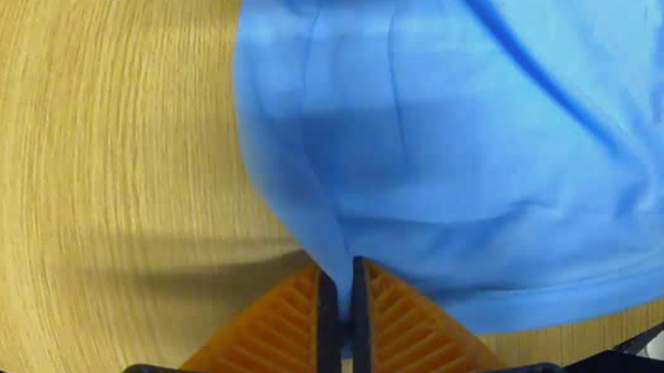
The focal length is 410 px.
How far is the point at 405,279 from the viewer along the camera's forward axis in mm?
163

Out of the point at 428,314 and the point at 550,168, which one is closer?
the point at 428,314

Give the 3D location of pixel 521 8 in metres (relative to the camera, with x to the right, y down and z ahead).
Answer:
(0.100, -0.101, 0.175)

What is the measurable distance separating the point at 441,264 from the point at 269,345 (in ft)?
0.28

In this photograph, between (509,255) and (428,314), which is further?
(509,255)

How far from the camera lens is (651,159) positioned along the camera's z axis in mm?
165

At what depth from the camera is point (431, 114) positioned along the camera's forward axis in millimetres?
170

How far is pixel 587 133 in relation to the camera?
0.551ft

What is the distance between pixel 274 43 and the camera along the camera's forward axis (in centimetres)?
17.5

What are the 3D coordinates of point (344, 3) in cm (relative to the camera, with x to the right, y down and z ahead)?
(0.6, -10.0, 17.7)

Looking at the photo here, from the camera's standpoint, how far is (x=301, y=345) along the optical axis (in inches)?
4.09

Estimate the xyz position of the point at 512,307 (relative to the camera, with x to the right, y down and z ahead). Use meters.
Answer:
(0.078, 0.065, 0.163)

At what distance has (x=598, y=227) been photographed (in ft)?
0.54

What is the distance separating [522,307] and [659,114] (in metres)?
0.14

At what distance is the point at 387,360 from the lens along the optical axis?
0.10 metres

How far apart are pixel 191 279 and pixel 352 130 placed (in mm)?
105

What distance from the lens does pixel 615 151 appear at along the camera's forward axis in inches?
6.57

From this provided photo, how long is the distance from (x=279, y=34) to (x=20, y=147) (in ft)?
0.53

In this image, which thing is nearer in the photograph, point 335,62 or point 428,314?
point 428,314

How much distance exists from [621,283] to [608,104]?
10.5cm

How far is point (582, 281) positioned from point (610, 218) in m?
0.04
